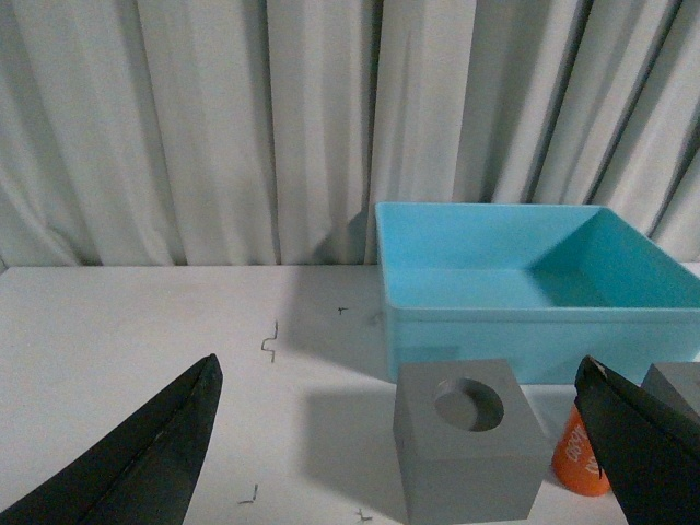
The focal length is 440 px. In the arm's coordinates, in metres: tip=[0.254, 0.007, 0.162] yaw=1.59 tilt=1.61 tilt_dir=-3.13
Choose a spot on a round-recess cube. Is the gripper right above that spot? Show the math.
Round-recess cube: pixel (469, 443)
Going straight down, the gripper lands: below the picture
Gap right in the picture ~ 0.077 m
Gap up in the picture ~ 0.121 m
Picture right, in the arm's axes = (cos(yaw), sin(yaw)) = (cos(1.59), sin(1.59)) = (-0.019, 1.000)
Picture up, in the arm's axes = (-sin(yaw), cos(yaw)) = (-1.000, -0.019)
Move = gap right * picture right + gap up * picture up = 0.077 * (-0.019, 1.000) + 0.121 * (-1.000, -0.019) = (-0.122, 0.075) m
New position = tip + move = (0.254, 0.007) + (-0.122, 0.075) = (0.132, 0.082) m
Length of the move = sqrt((-0.122)**2 + 0.075**2) = 0.143 m
Lined up (within 0.02 m)? 0.143 >= 0.02, so no
